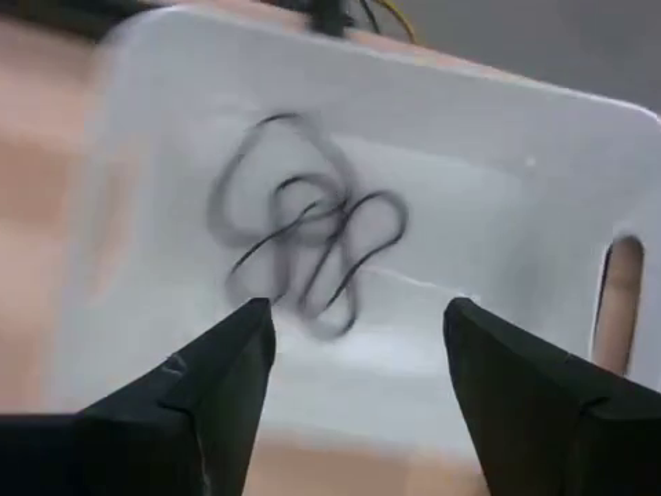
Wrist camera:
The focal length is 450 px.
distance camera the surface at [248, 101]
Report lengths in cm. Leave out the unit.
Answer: 20.7
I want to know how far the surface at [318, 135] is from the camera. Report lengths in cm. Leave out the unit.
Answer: 21.9
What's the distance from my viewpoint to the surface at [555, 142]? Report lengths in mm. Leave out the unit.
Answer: 186
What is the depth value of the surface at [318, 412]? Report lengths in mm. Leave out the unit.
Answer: 216
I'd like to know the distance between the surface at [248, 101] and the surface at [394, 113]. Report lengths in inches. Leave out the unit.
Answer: 2.6
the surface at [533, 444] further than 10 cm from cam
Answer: no
